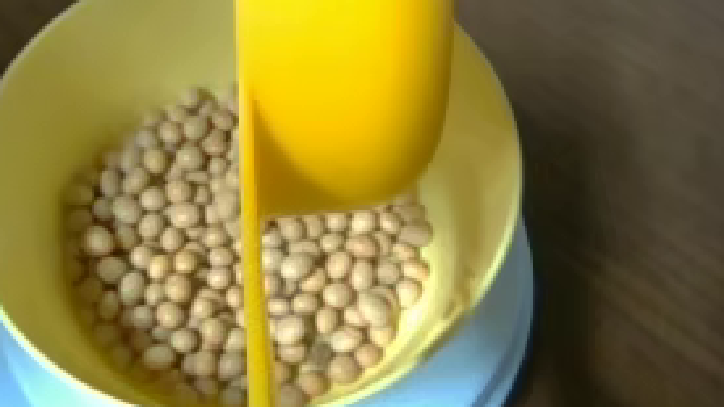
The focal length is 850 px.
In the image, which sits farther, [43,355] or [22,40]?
[22,40]

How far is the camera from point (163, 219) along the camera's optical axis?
0.685 feet

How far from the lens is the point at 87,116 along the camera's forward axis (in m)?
0.215

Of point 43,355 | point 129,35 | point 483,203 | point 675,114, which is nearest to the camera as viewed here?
point 43,355

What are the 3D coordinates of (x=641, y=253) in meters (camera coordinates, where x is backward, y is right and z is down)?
(-0.271, 0.083, 0.015)

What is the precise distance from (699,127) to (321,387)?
168mm

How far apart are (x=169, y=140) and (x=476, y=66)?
0.082 meters

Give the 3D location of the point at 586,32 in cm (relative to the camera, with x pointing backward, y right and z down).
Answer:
(-31.2, 7.8, -6.0)

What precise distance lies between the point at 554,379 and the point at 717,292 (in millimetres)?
58

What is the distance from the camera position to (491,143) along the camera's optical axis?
7.45 inches

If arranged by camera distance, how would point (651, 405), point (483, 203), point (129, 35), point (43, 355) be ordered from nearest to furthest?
point (43, 355) < point (483, 203) < point (129, 35) < point (651, 405)

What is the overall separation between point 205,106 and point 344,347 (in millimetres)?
78

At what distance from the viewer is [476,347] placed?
8.35 inches

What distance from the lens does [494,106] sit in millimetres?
188

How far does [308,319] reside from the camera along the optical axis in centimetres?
20.2

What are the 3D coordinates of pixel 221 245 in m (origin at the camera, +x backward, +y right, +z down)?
(-0.206, -0.035, 0.010)

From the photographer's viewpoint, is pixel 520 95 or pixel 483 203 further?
pixel 520 95

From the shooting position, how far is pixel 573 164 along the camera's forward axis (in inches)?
11.23

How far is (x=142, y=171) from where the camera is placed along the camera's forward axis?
21.5cm

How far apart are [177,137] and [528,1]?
15.5 centimetres

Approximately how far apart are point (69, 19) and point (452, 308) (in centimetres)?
11.3

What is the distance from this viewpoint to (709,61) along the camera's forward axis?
30.9cm
